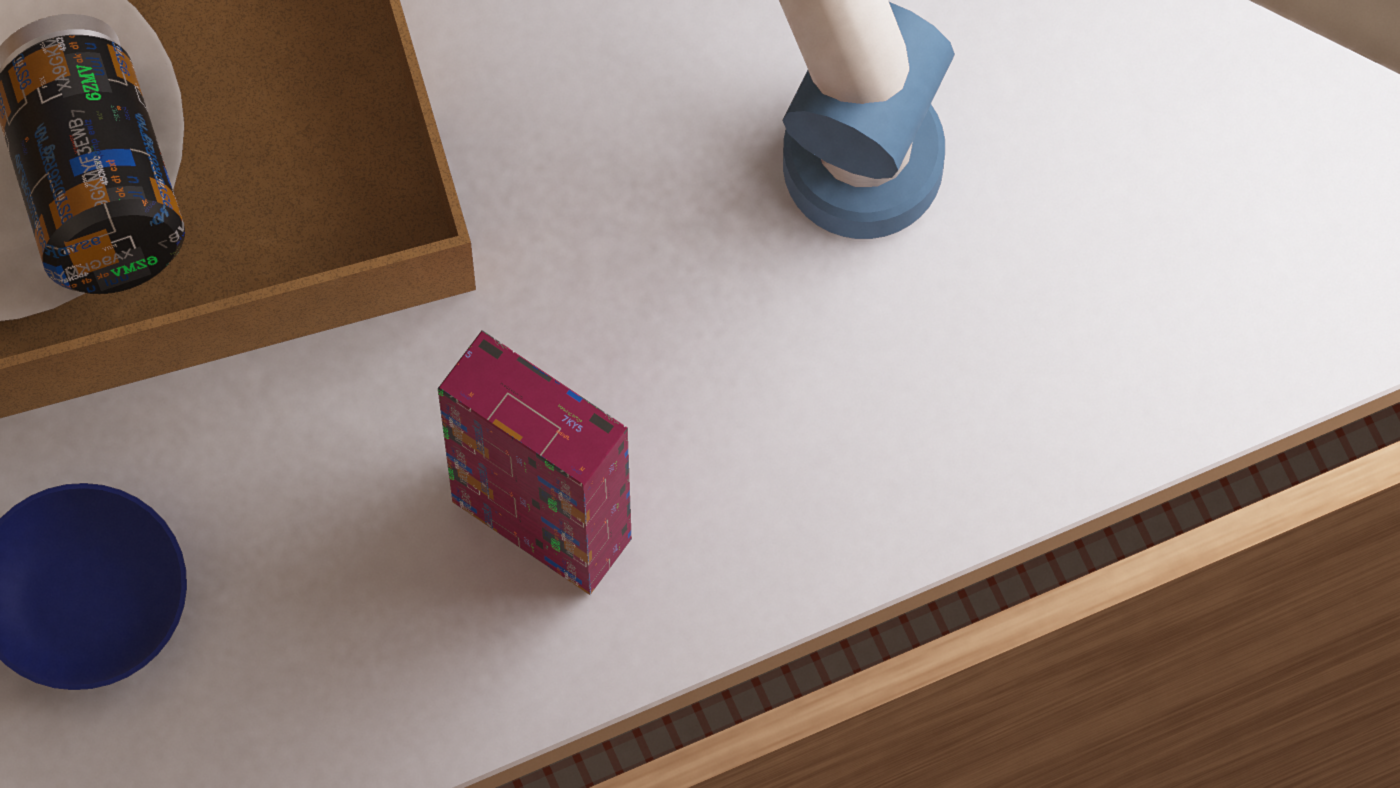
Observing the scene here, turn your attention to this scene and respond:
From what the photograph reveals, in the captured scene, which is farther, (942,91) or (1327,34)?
(942,91)

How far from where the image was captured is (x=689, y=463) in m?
3.14

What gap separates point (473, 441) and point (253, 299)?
171mm

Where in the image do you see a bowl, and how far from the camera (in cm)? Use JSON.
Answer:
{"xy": [86, 586], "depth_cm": 311.3}

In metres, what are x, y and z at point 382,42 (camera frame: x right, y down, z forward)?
(-0.176, -0.195, 3.216)

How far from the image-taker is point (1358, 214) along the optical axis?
3.19 meters

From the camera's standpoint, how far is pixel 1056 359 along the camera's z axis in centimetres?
315.9

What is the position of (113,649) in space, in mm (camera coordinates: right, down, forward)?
(-313, 136, 3100)

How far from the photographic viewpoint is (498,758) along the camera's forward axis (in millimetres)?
3086

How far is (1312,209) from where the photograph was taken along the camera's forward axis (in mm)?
3187

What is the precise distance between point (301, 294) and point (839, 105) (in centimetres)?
30.8

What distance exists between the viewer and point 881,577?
10.233ft

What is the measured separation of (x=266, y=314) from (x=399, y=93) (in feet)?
0.55

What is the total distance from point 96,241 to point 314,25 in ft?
0.70

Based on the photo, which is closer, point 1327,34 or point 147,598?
point 1327,34

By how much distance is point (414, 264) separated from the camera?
10.197 ft

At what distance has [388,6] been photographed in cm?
317.3
